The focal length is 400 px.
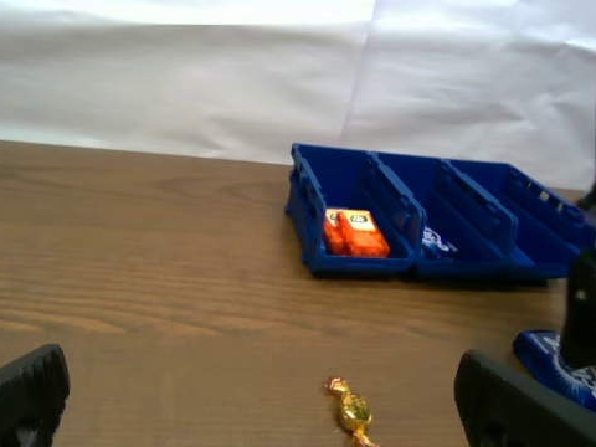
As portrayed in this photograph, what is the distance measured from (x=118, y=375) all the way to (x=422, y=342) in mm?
249

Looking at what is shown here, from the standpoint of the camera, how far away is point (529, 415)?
7.2cm

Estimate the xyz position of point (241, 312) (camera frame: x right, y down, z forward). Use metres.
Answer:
(-0.049, 0.075, 0.339)

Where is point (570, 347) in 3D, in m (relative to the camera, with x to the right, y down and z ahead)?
(0.179, 0.082, 0.287)

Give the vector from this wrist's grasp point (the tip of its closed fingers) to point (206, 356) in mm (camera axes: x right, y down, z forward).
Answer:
(-57, 63, 197)

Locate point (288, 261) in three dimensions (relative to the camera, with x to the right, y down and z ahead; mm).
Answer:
(-11, 39, 415)

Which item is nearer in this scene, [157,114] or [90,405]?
[90,405]

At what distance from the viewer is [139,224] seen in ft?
1.366

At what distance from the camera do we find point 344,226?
1.327ft

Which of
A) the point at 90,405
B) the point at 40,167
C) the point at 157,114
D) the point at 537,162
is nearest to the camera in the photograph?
the point at 90,405

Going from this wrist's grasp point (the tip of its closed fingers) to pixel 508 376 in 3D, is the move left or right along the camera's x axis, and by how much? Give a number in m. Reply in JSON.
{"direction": "right", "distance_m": 0.051}

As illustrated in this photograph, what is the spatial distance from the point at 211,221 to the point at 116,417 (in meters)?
0.246

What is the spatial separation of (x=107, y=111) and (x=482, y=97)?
52.5 centimetres

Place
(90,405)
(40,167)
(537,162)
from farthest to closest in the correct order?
(537,162) → (40,167) → (90,405)

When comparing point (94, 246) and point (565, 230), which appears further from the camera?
point (565, 230)

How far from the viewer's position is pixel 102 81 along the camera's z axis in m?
0.497

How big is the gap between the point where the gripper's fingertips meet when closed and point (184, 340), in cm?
22.5

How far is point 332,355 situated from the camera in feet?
1.054

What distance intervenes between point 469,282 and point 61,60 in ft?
1.811

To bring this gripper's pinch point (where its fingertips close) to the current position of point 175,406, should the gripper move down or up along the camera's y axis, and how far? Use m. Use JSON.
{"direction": "down", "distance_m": 0.083}

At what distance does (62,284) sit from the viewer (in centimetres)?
31.9

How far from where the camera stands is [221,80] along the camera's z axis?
521 millimetres

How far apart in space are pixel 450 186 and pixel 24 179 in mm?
502

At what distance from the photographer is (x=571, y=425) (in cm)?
6.6

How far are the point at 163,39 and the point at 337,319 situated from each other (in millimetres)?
394

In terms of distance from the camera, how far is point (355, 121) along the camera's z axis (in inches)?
22.98

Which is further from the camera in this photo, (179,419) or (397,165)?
(397,165)
